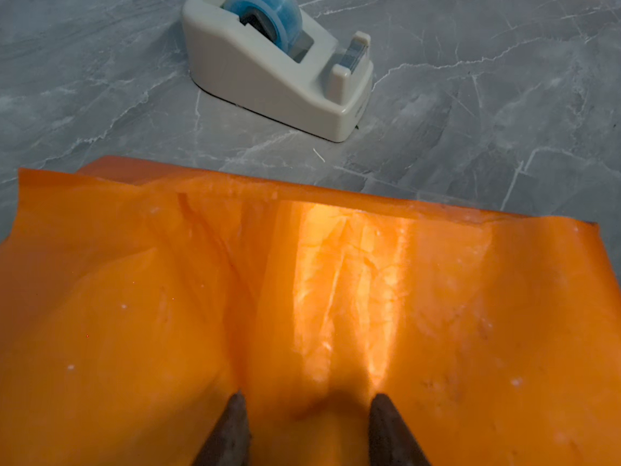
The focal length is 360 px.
Is the point at (168, 375) at less than 220 mm from the camera? (yes/no)
yes
distance from camera to the point at (36, 37)?
about 260 mm
Can you tell me which is farther away, the point at (373, 193) or the point at (496, 242)?
the point at (373, 193)
Next: the point at (448, 341) or the point at (14, 18), which is closer to the camera?
the point at (448, 341)
What's the distance to the point at (220, 382) from the camera position?
about 106 mm
I need the actual distance from the point at (14, 18) to the point at (36, 37), not the on-screen one.
about 30 mm
